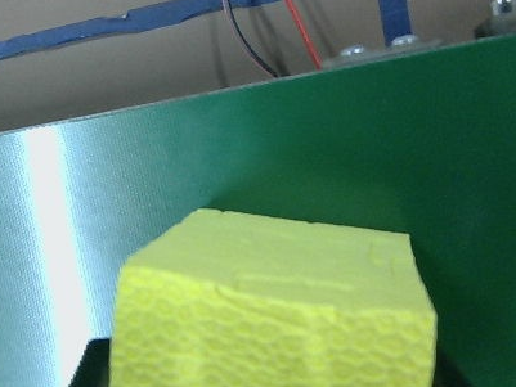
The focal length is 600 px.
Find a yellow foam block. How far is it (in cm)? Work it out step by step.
Pixel: (268, 333)
Edges: (113, 331), (434, 331)
Span in the image = 434 - 113 = 321 px
True span ≈ 6.3 cm
Distance from the camera = focal length × true span / span in the image = 600 × 6.3 / 321 = 11.8 cm
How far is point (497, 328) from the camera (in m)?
0.158
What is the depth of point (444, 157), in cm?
15.7
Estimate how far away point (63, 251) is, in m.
0.186
